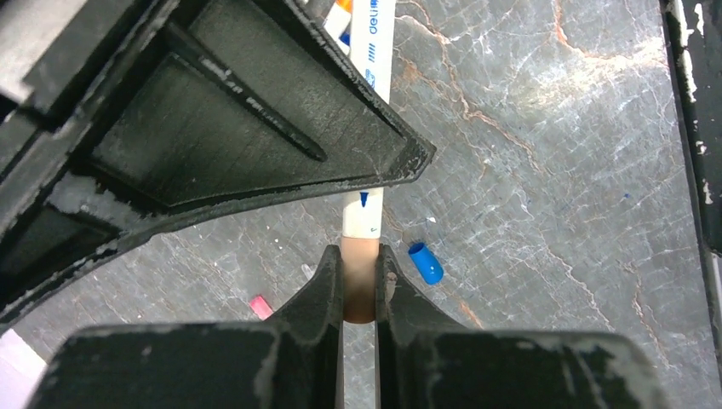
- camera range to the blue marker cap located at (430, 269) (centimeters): 27.9
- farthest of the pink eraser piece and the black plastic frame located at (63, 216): pink eraser piece
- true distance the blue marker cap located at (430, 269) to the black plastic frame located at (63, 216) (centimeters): 23.7
